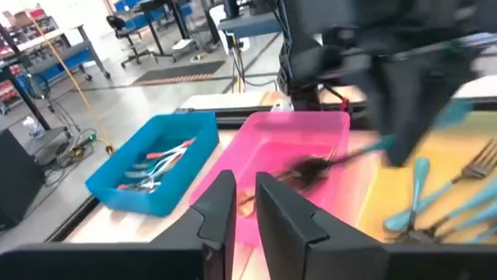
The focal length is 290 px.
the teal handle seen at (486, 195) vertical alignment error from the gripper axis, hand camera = 0.136 meters down
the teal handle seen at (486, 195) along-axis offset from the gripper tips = 0.207 meters
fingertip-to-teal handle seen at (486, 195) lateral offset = 0.316 meters right
